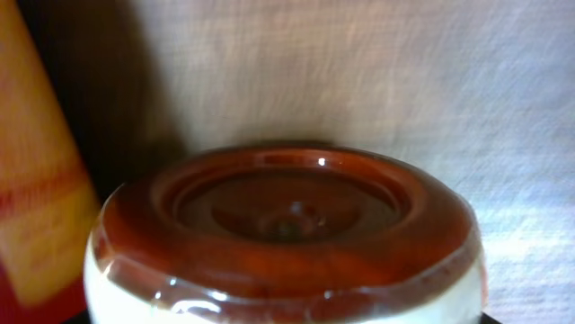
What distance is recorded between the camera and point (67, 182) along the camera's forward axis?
0.082 meters

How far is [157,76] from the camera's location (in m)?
0.083

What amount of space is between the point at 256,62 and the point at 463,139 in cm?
6.6

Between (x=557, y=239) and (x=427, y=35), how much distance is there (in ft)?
0.285

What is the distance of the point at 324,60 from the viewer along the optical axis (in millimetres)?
80

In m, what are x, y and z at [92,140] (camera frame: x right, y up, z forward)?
(-0.060, 0.006, 0.090)

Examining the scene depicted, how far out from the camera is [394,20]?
0.076 m

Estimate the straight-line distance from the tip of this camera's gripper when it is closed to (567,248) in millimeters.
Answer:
100

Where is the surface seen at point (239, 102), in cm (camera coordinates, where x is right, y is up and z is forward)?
(-1.3, 1.7, 8.5)

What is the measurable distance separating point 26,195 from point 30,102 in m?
0.024

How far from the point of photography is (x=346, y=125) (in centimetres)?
8.7

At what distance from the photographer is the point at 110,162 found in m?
0.093

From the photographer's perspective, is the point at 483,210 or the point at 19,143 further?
the point at 483,210

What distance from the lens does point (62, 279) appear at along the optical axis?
3.16 inches

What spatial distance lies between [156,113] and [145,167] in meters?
0.019

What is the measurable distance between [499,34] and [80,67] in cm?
11.6

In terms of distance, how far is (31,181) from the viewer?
7.6 centimetres

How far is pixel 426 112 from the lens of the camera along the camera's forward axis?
8.5 centimetres

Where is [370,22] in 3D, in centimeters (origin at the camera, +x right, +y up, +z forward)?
(2.3, 3.7, 7.7)

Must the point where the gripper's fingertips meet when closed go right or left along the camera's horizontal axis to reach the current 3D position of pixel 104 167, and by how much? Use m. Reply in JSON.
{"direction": "left", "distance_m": 0.058}

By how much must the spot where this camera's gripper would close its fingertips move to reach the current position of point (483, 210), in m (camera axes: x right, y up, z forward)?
(0.067, 0.018, 0.002)
